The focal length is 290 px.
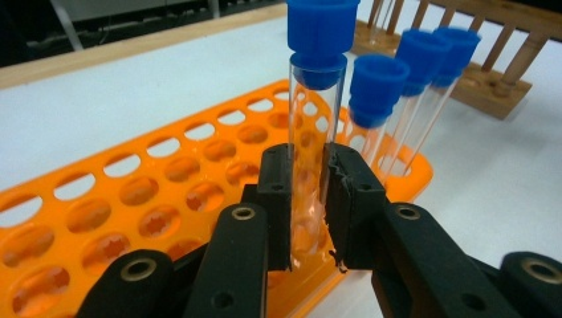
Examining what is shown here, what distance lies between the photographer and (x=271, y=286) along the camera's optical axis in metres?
0.107

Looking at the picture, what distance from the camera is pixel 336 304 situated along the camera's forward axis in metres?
0.150

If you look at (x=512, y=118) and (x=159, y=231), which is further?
(x=512, y=118)

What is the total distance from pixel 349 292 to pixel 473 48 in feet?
0.419

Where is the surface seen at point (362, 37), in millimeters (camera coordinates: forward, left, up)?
(362, -103, 154)

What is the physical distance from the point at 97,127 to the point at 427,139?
0.282m

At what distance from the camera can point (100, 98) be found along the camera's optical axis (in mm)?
270

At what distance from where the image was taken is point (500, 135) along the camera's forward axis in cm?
25.7

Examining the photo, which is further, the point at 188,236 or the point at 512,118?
the point at 512,118

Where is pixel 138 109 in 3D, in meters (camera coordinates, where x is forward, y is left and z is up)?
(0.262, 0.130, 0.046)

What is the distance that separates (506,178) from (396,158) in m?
0.138

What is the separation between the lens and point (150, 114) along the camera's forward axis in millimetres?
256

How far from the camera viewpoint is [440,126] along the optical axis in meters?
0.263

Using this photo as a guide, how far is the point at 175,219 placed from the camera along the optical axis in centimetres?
12.9

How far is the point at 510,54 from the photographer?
1.235ft

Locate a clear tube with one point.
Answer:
(310, 153)

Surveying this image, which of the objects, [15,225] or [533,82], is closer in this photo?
[15,225]

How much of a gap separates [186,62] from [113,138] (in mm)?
134
